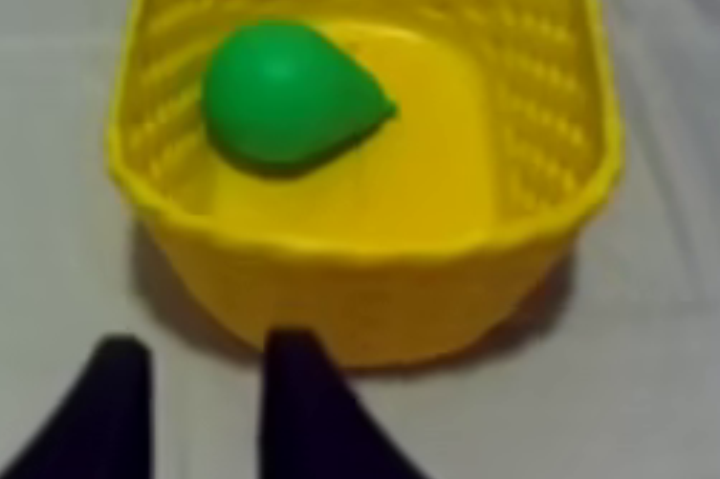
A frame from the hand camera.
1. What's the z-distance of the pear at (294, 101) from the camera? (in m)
0.458 m
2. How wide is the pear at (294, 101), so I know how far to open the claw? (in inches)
2.7 in
